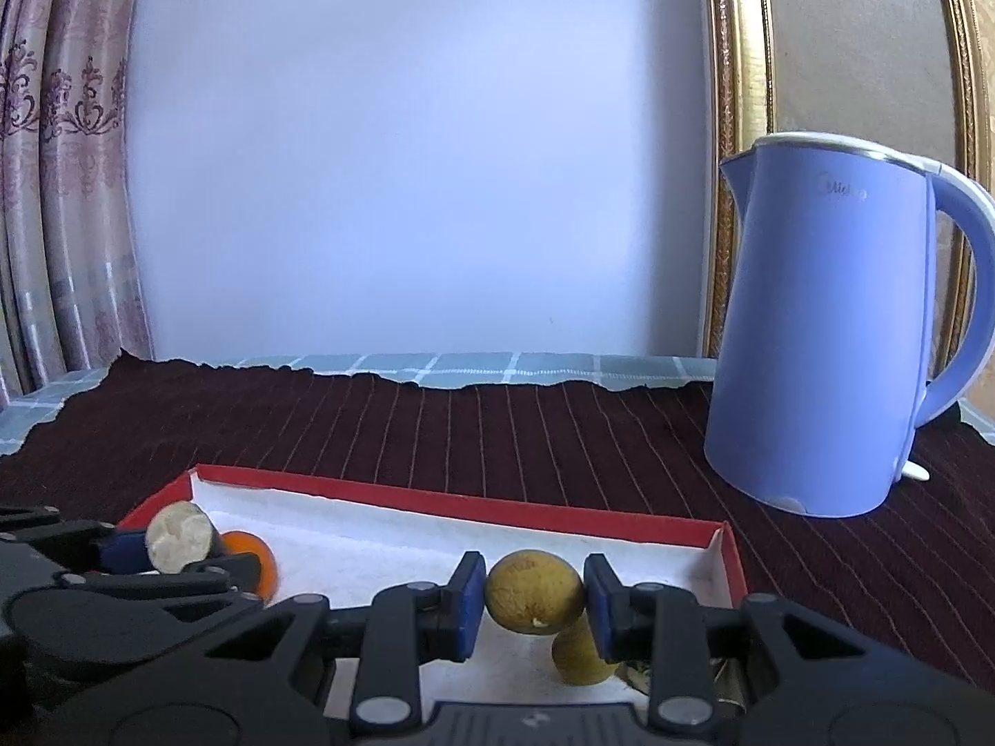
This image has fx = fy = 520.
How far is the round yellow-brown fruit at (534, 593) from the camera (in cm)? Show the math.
True span ≈ 2.3 cm
Edges: (534, 549), (534, 634)
Span in the image = 634 - 549 = 85 px
Depth = focal length * true span / span in the image = 520 * 2.3 / 85 = 14.1 cm
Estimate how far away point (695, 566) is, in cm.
24.1
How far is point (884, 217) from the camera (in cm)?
22.4
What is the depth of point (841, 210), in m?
0.231
